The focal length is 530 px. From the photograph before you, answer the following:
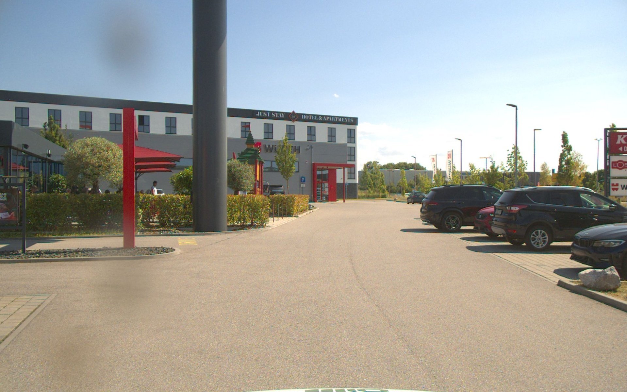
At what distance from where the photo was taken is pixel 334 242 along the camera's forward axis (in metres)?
15.7

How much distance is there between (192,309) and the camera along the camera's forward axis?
689cm

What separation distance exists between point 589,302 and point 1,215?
478 inches

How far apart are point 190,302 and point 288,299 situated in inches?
53.3

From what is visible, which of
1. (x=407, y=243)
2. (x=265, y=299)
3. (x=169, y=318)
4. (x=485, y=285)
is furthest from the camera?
(x=407, y=243)

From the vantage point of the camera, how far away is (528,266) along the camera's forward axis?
1124 centimetres

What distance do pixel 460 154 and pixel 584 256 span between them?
3819 cm

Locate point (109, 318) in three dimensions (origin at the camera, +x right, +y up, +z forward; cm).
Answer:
(-247, -141, 641)

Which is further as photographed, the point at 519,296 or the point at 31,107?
the point at 31,107

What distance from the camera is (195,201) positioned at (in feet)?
61.2

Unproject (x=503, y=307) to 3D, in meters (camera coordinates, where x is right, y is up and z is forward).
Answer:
(2.58, -1.45, 7.17)

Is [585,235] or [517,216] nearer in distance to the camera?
[585,235]

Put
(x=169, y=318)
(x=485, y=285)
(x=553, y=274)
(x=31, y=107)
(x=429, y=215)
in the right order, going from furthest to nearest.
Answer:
(x=31, y=107) > (x=429, y=215) > (x=553, y=274) > (x=485, y=285) > (x=169, y=318)

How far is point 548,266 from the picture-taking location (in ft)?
36.6

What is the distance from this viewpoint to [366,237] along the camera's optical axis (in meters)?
17.2

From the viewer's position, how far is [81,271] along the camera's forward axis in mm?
9869

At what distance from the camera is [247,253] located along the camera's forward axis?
12.7 metres

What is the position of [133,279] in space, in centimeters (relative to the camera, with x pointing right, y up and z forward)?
(-310, -136, 915)

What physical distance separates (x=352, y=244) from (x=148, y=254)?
5750mm

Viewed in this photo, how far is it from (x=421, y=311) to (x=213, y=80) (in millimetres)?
13644

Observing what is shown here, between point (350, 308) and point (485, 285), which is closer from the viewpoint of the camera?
point (350, 308)

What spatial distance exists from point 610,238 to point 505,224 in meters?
4.85

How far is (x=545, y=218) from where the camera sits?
46.8 feet
